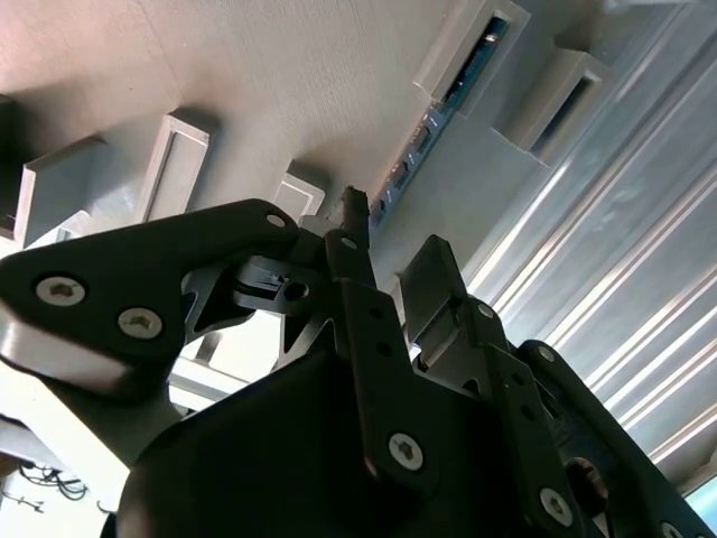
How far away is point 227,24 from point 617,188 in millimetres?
170

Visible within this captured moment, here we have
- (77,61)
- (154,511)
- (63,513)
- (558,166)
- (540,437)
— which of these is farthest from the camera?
(63,513)

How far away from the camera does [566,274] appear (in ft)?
0.694

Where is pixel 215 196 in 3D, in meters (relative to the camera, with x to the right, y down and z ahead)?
(-0.059, -0.029, 0.186)

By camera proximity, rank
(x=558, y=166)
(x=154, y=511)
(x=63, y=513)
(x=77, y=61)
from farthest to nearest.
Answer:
1. (x=63, y=513)
2. (x=558, y=166)
3. (x=77, y=61)
4. (x=154, y=511)

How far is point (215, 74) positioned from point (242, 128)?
2.1 cm

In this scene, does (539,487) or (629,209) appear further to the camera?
(629,209)

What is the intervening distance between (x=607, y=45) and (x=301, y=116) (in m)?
0.116

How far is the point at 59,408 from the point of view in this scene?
67mm

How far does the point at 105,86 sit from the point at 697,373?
0.319 metres

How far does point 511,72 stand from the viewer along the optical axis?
16.1 cm

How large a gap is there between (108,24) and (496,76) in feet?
0.457

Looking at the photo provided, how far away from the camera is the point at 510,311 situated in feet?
0.730

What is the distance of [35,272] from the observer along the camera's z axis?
7.0 cm

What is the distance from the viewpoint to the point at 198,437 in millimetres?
61

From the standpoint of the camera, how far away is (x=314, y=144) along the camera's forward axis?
174 millimetres

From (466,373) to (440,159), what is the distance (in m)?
0.101

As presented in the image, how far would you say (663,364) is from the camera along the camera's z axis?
24.0 centimetres

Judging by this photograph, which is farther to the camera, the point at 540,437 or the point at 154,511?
the point at 540,437

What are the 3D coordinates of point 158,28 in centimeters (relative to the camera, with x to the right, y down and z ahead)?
(-7.0, -8.3, 15.4)

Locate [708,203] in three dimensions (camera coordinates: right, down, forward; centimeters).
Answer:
(15.6, -2.7, 19.4)

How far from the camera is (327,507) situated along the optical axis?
0.197 ft
